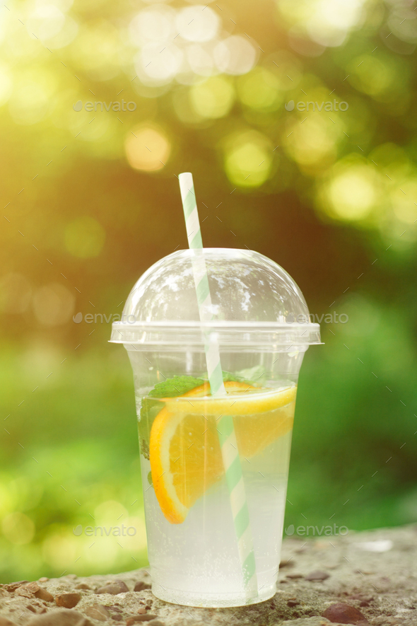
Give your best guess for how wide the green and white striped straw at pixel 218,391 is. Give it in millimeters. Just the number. 5
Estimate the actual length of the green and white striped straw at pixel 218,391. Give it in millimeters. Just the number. 193
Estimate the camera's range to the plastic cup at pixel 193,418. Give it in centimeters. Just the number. 37.1
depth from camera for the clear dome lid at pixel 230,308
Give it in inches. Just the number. 15.1
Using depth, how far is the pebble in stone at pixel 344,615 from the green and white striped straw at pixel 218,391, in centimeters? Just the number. 11.8
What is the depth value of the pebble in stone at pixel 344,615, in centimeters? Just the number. 37.8
